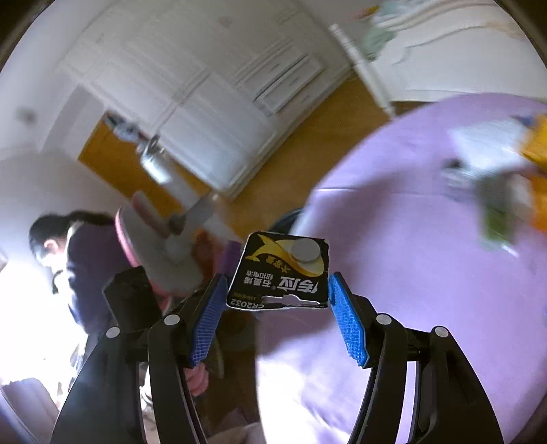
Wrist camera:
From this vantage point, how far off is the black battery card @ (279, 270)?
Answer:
about 114 mm
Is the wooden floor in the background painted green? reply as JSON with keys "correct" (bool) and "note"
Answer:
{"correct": false, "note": "The floor in the background is brown, not green."}
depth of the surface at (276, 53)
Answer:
about 1557 mm
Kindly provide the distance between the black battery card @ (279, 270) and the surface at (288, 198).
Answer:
about 1329 mm
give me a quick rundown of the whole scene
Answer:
A two-fingered gripper is holding a small dark printed item beside a pale, purplish-white tabletop with blurry objects on its right side. The view is tilted, with white furniture and a brown floor behind. A dark-haired person in dark clothing is at the left.
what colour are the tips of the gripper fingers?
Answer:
The fingertips are blue.
